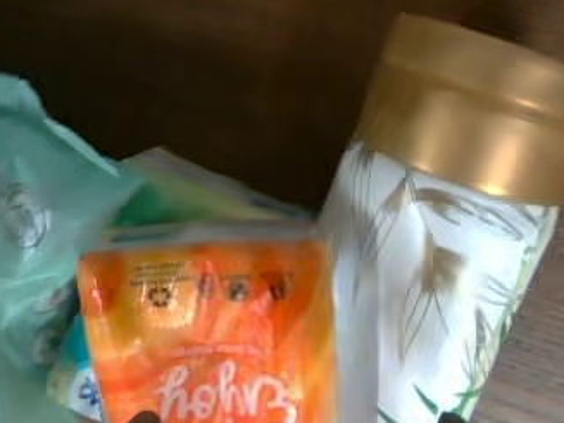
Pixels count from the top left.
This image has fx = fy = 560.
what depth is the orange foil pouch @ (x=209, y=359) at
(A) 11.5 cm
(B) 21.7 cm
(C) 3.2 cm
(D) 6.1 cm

A

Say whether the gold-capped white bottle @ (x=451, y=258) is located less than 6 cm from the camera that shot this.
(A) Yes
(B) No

B

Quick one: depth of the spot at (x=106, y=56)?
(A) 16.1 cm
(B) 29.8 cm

A

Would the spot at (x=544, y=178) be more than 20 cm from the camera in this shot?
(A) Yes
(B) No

B

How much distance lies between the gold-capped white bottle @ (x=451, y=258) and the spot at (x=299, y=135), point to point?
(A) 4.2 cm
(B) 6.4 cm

B

